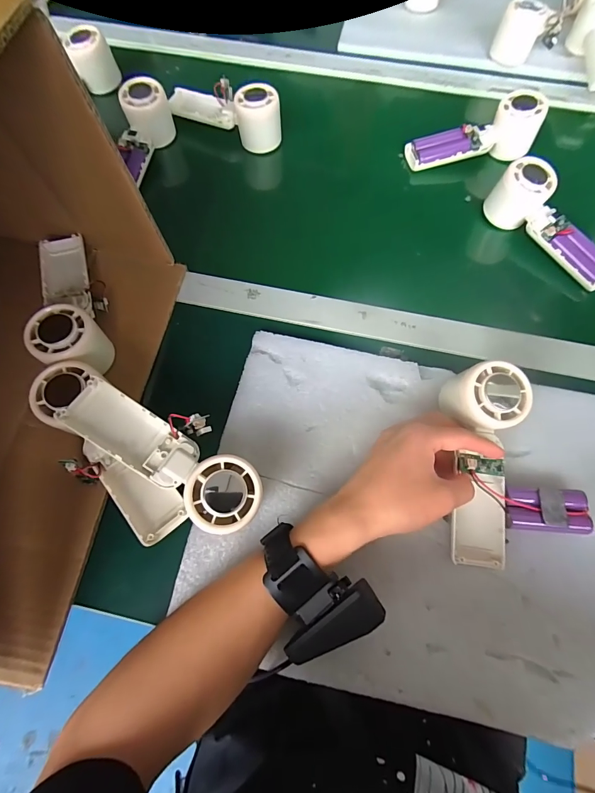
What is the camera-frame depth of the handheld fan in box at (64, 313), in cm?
36.4
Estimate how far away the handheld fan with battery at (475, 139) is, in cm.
47.4
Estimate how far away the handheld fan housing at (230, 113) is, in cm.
48.3
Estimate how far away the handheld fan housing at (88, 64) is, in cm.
52.1
